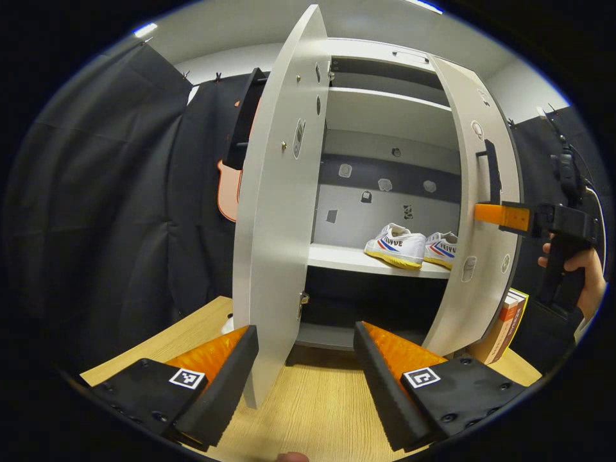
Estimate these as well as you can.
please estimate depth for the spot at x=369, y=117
51.9 cm
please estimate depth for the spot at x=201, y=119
83.9 cm
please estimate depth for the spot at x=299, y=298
40.1 cm
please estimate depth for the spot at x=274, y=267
20.8 cm
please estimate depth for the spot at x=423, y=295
68.1 cm
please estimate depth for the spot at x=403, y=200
61.9 cm
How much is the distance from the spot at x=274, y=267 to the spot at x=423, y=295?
72.4 cm
